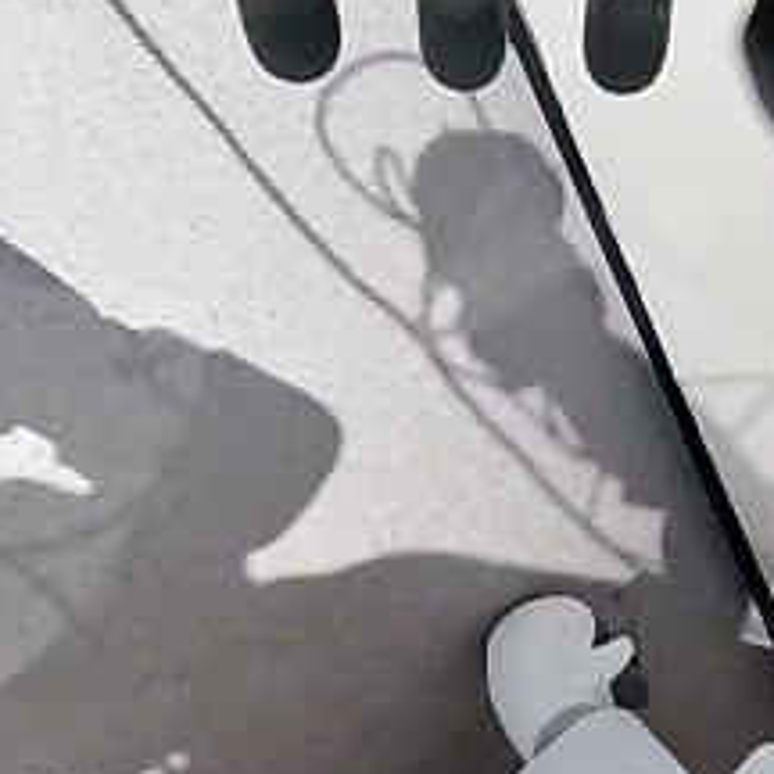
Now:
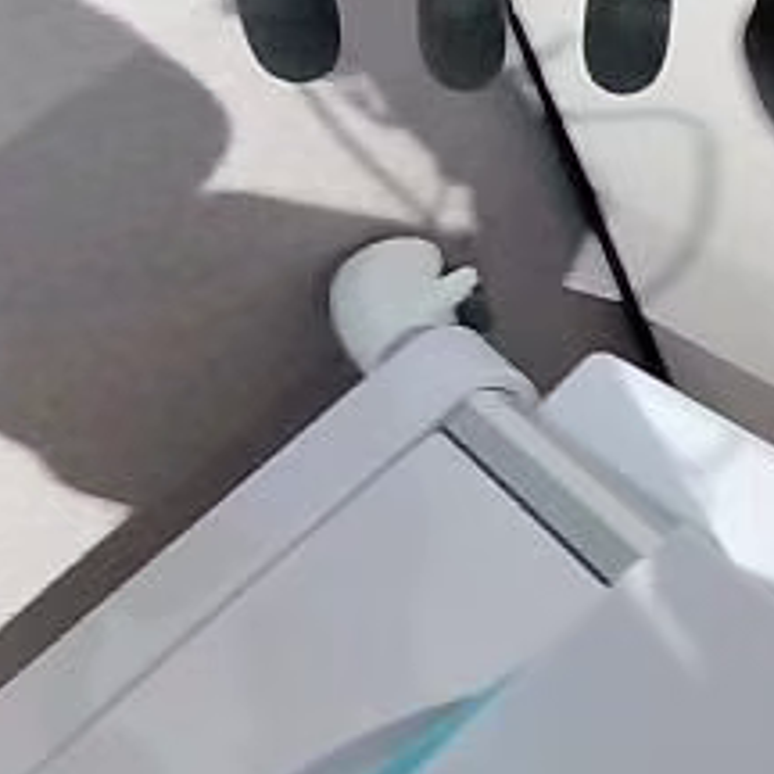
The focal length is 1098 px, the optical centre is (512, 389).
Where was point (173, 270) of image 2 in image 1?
[337, 642]
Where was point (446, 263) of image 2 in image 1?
[602, 630]
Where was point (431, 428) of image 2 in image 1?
out of view
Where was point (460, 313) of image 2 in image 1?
[616, 689]
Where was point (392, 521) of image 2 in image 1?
out of view
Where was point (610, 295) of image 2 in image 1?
out of view
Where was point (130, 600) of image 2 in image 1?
out of view
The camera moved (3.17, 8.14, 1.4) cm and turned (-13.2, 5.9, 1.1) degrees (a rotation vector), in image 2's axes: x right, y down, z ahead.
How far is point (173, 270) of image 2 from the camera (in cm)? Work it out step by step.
In image 1: (337, 642)
Lens distortion: small
Without the rotation = (337, 642) rotated by (13.2, -5.9, -1.1) degrees = (227, 391)
Disparity in y = 391 - 270 = 121 px
Pixels from centre = 391 - 389 = 2 px
Depth = (focal length × move down - pixels from centre × move ahead) / disparity = (1098 × 8.14 - 2 × 1.4) / 121 = (8937.72 - 2.8) / 121 = 8934.92 / 121 = 73.8 cm
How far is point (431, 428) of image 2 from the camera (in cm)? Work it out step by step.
In image 1: out of view, so can't triangulate
Depth by eye ≈ 68.6 cm
